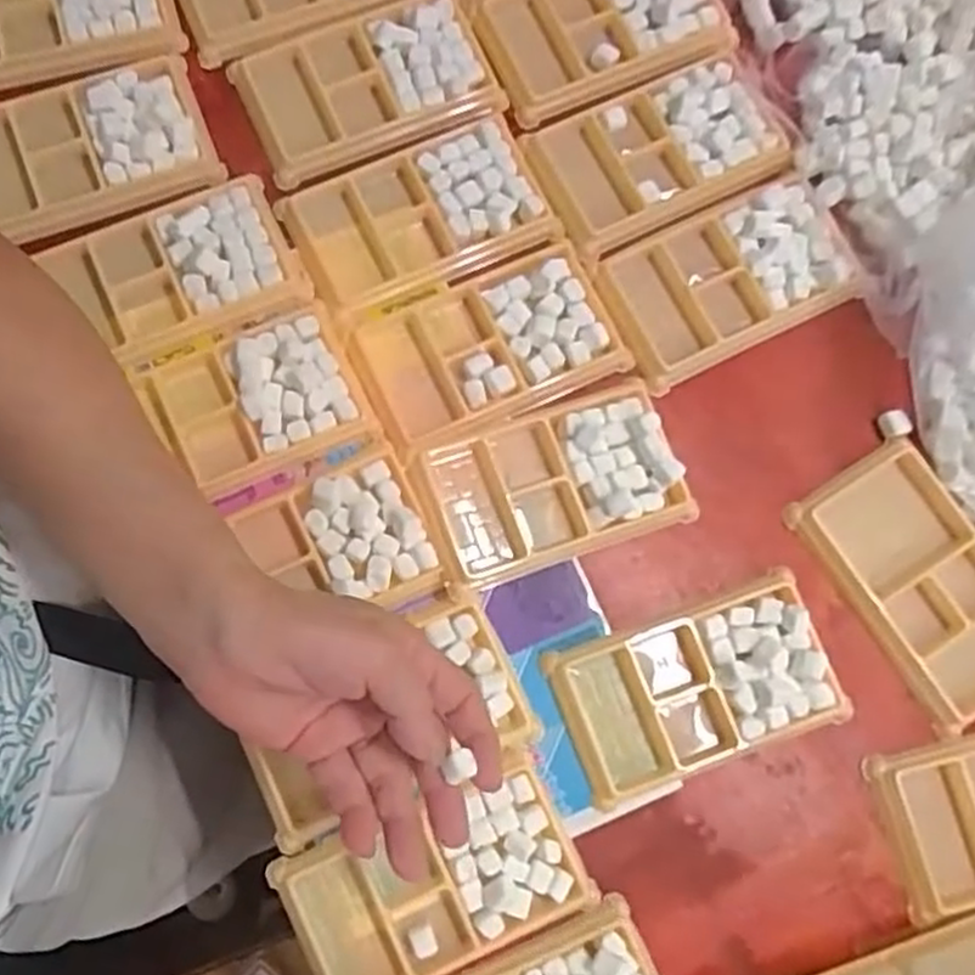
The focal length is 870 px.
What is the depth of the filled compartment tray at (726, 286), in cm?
47.5
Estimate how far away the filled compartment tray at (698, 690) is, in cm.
43.2
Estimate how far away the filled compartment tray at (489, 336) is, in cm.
45.6
